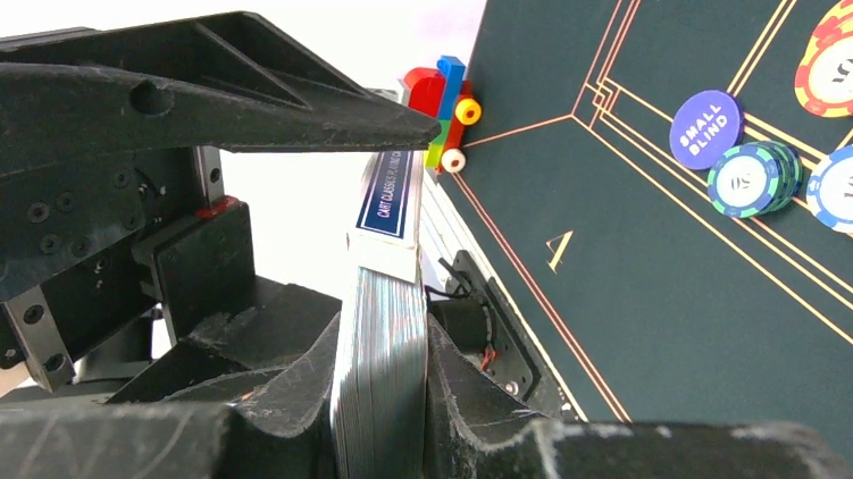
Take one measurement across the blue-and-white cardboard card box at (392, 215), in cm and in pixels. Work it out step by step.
Physical span ≈ 1.8 cm
Endpoints: (358, 214), (419, 216)
Apparent span = √((419 − 358)² + (216 − 214)²) = 61 px
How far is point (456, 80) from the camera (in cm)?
55.1
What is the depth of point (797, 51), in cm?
25.2
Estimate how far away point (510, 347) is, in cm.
50.1
